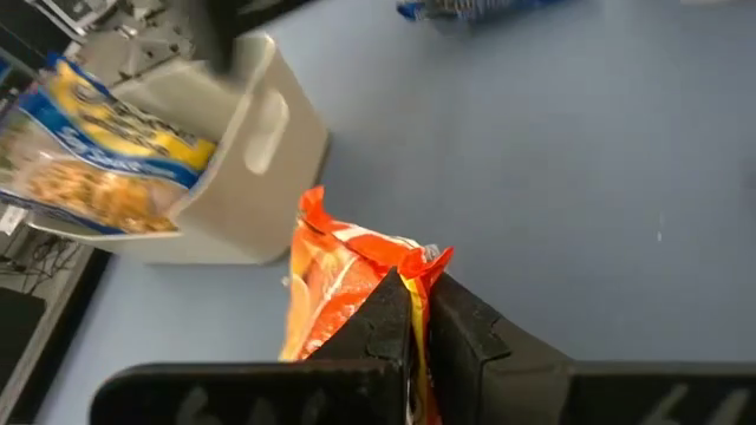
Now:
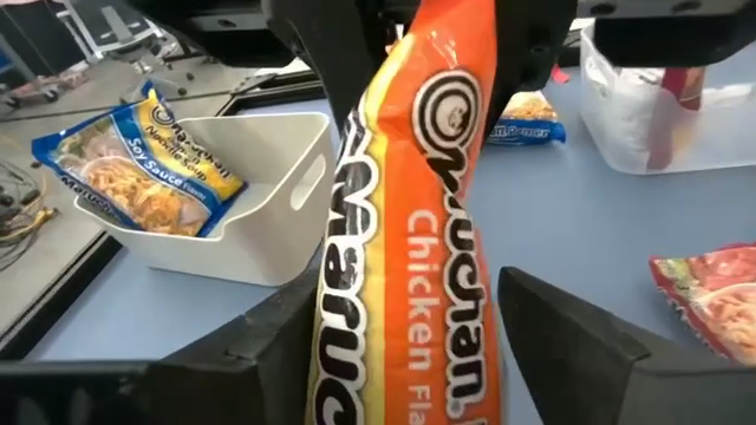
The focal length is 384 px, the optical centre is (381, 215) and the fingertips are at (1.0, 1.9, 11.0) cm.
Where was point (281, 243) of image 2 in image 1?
[256, 215]
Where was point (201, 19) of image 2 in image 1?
out of view
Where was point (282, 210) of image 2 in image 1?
[241, 177]
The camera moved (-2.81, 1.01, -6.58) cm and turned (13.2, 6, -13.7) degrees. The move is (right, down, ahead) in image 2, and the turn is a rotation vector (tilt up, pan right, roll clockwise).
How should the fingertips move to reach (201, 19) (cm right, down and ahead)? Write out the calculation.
Match in image 1: out of view, so can't triangulate
Depth ≈ 13.4 cm
Right of the camera ≈ -6.4 cm
Down from the camera ≈ -7.0 cm
From the fingertips = (right, down, depth) - fingertips = (-6.4, -7.0, 13.4) - (1.0, 1.9, 11.0) = (-7.4, -8.9, 2.4) cm
Between the fingers? no
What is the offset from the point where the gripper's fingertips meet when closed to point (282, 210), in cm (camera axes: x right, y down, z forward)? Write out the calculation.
Match in image 1: (241, 177)
Lens distortion: small
Corrected for the turn = (241, 177) rotated by (-13.2, -6, 13.7) degrees = (198, 227)
Parallax in x = 198 - 282 = -84 px
Pixels from centre = 198 - 381 = -183 px
Depth = (focal length · move right - pixels from centre · move ahead) / parallax = (384 · (-2.81) - (-183) · (-6.58)) / (-84) = (-1079.04 - 1204.14) / (-84) = -2283.18 / (-84) = 27.2 cm
Right of the camera = (x - centre x) · depth / focal length = (282 - 381) · 27.2 / 384 = -7.0 cm
Down from the camera = (y - centre y) · depth / focal length = (210 - 215) · 27.2 / 384 = -0.4 cm
From the fingertips = (right, down, depth) - fingertips = (-7.0, -0.4, 27.2) - (1.0, 1.9, 11.0) = (-8.0, -2.3, 16.2) cm
Between the fingers? no
